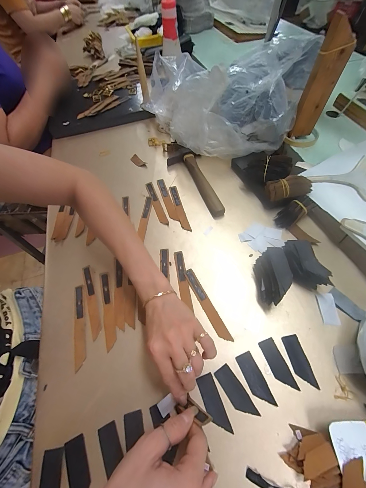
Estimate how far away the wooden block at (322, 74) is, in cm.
41.2
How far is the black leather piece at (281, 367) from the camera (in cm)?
28.4
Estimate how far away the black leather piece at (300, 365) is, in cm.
28.3
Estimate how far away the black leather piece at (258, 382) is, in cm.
27.6
